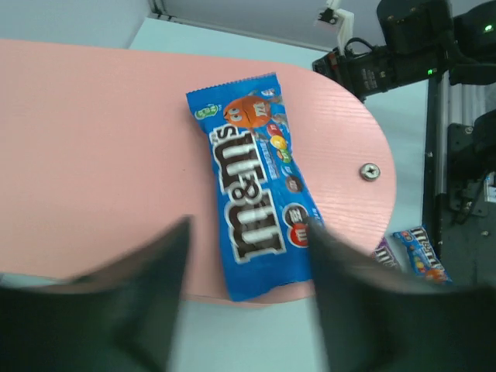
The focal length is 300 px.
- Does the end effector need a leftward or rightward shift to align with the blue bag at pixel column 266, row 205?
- right
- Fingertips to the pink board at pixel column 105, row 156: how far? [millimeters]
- 117 mm
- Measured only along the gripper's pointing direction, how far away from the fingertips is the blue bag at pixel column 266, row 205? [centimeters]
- 2.2 cm
